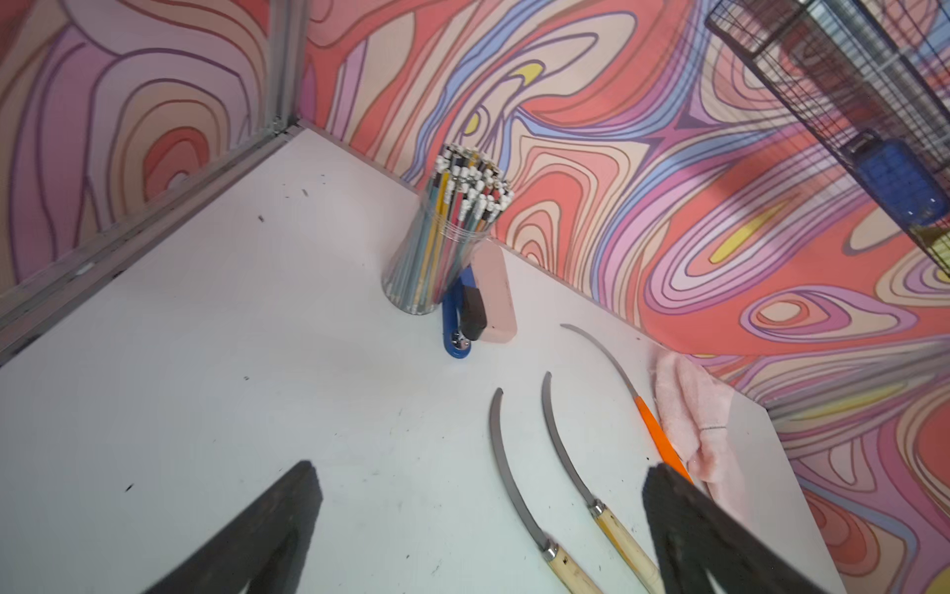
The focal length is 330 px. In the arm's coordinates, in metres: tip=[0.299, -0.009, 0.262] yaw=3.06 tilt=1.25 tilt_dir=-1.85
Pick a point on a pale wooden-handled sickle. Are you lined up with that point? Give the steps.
Pale wooden-handled sickle: at (641, 564)
Spot straight below the gripper: (310, 559)
Error right in the picture ~ 0.358 m
Error up in the picture ~ 0.007 m
Picture right, in the arm's axes = (cos(yaw), sin(yaw)) = (cos(3.06), sin(3.06)) = (-0.997, 0.082)
Picture up, in the arm's axes = (-sin(yaw), cos(yaw)) = (-0.082, -0.997)
Move = error right * picture right + error up * picture up = 0.358 * (-0.997, 0.082) + 0.007 * (-0.082, -0.997) = (-0.357, 0.022) m
Target = tip + move = (0.299, -0.009) + (-0.357, 0.022) = (-0.058, 0.013) m
Length of the move = sqrt((-0.357)**2 + 0.022**2) = 0.358 m
Lined up (within 0.02 m)? 0.358 >= 0.02, so no
